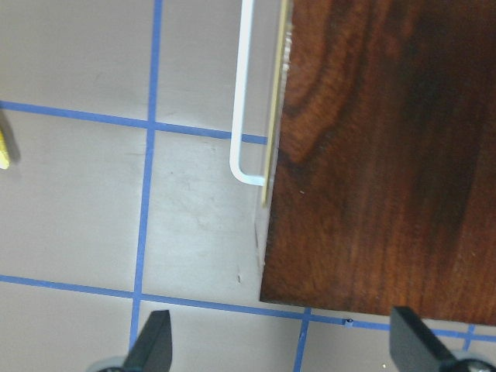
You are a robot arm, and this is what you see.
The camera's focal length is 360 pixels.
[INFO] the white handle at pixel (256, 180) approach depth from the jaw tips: 15.6 cm
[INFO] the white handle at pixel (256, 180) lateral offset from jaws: Left 0.8 cm
